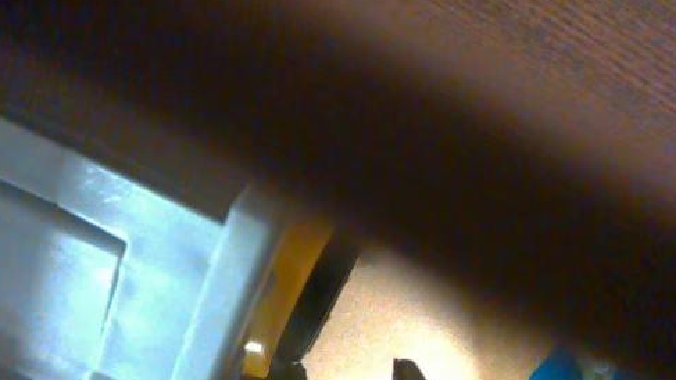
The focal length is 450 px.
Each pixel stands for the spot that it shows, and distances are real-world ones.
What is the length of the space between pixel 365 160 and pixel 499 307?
0.167 feet

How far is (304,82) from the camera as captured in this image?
0.320 ft

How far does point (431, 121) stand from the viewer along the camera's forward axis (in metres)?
0.100

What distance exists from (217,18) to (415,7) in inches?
1.62

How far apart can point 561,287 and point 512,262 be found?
14 millimetres

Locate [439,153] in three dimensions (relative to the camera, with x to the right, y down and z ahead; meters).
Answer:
(0.023, -0.008, 0.101)

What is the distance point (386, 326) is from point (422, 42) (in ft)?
0.232

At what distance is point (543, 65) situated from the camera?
9.5cm

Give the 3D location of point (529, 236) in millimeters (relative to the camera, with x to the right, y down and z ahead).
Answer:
(45, 11, 106)

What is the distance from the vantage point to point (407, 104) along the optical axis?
99 mm

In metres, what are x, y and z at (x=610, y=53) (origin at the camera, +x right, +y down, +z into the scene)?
(0.056, -0.028, 0.093)

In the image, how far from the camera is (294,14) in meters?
0.094

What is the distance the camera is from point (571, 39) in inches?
3.66

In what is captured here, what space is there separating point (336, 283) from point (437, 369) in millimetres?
38

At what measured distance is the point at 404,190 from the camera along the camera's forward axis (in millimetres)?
104

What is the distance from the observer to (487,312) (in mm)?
113

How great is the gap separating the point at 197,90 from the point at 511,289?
3.45 inches

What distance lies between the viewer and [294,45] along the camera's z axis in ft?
0.313
